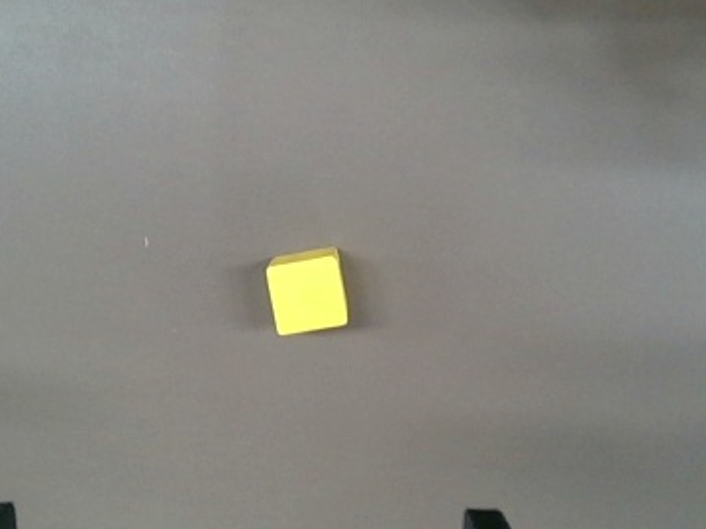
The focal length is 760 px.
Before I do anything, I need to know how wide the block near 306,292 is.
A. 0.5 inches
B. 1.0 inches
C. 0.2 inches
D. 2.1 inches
D
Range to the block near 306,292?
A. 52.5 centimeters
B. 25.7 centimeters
A
